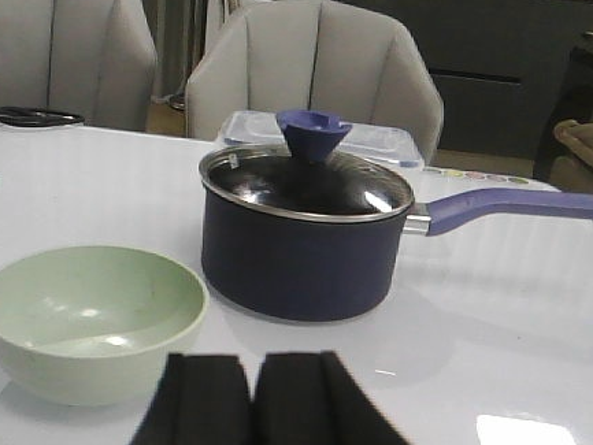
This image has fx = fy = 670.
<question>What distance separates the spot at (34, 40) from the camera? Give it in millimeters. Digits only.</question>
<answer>1494</answer>
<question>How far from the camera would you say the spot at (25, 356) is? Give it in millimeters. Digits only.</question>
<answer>345</answer>
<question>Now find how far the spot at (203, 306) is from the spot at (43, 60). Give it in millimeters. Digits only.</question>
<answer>1296</answer>
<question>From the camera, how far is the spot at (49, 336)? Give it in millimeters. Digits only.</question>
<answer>445</answer>
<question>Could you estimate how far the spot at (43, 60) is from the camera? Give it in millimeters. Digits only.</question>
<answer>1514</answer>
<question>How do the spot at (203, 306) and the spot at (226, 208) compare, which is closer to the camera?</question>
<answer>spot at (203, 306)</answer>
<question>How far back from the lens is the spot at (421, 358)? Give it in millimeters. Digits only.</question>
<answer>495</answer>
